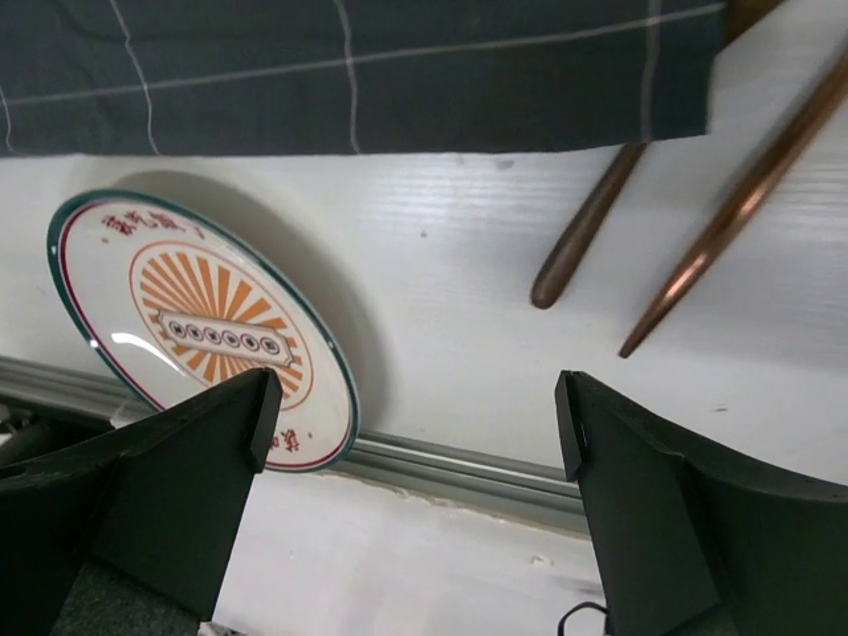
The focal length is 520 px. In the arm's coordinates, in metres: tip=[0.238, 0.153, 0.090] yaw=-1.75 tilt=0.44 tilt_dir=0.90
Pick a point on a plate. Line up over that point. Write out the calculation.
Plate: at (180, 308)
Spot straight below the gripper: (496, 251)
Error right in the image ≈ -0.184 m
Error up in the image ≈ -0.076 m
Image right, in the arm's axes = (cos(yaw), sin(yaw)) = (cos(-1.75), sin(-1.75)) = (-0.178, -0.984)
Image up, in the arm's axes = (-sin(yaw), cos(yaw)) = (0.984, -0.178)
Move = error right × image right + error up × image up = -0.184 × (-0.178, -0.984) + (-0.076) × (0.984, -0.178) = (-0.042, 0.195) m
Target = tip + move = (0.238, 0.153) + (-0.042, 0.195) = (0.196, 0.348) m
Distance to move = √((-0.042)² + 0.195²) = 0.199 m
Already lined up (within 0.02 m)? 0.199 ≥ 0.02, so no
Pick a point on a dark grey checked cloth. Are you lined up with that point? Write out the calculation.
Dark grey checked cloth: at (104, 76)
Spot straight below the gripper: (496, 251)
Error right in the image ≈ -0.171 m
Error up in the image ≈ 0.052 m
Image right, in the arm's axes = (cos(yaw), sin(yaw)) = (cos(-1.75), sin(-1.75)) = (-0.178, -0.984)
Image up, in the arm's axes = (-sin(yaw), cos(yaw)) = (0.984, -0.178)
Move = error right × image right + error up × image up = -0.171 × (-0.178, -0.984) + 0.052 × (0.984, -0.178) = (0.082, 0.159) m
Target = tip + move = (0.238, 0.153) + (0.082, 0.159) = (0.320, 0.312) m
Distance to move = √(0.082² + 0.159²) = 0.179 m
Lined up (within 0.02 m)? 0.179 ≥ 0.02, so no
